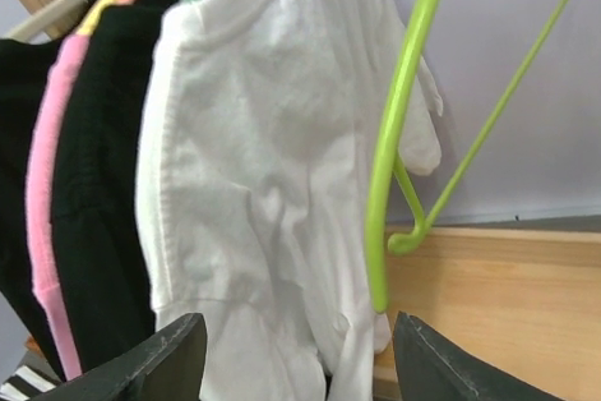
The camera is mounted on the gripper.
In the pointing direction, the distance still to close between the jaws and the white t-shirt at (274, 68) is 23 cm.
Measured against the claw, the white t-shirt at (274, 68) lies left.
